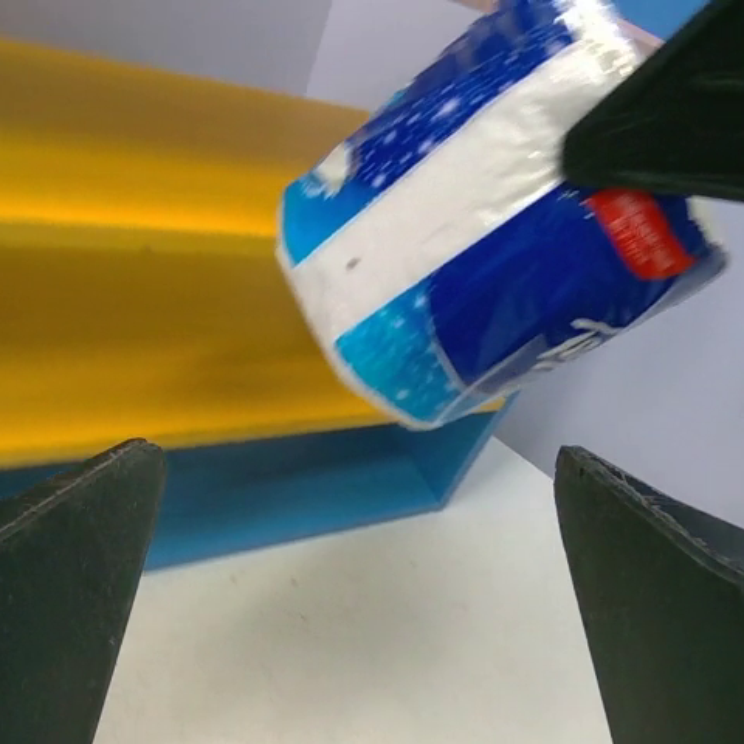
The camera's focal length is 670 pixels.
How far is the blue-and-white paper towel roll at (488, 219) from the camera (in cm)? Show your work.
Real size ≈ 9.4 cm
Edge pixels: (415, 80), (563, 361)
Apparent size = sqrt((563 - 415)^2 + (361 - 80)^2) = 318 px
Distance from the camera = focal length * real size / apparent size = 670 * 9.4 / 318 = 19.8 cm
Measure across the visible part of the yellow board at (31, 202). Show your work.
Real size ≈ 22.9 cm
Edge pixels: (13, 44), (61, 457)
Apparent size = sqrt((61 - 13)^2 + (457 - 44)^2) = 416 px
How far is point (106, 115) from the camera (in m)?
0.352
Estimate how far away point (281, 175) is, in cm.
37.4
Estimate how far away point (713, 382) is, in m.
0.640
